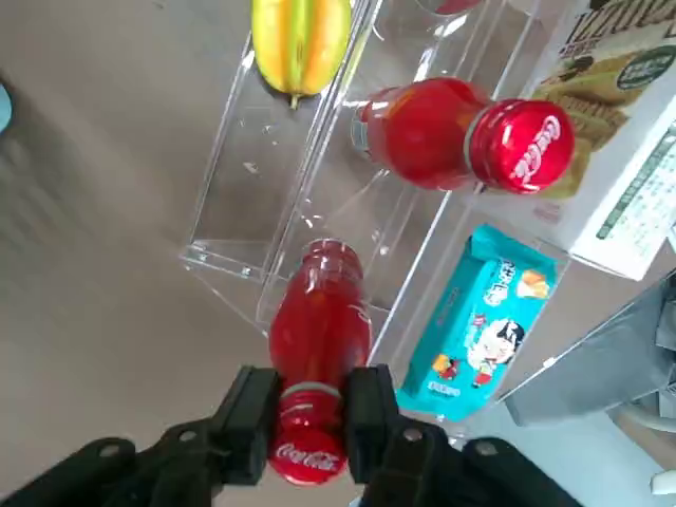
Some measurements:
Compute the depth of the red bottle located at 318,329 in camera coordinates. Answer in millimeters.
Roughly 152mm.

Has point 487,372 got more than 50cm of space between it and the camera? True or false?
False.

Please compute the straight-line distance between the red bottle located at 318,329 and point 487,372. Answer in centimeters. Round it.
Roughly 13cm.

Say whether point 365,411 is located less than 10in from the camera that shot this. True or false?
True.

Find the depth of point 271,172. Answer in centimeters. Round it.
Roughly 36cm.

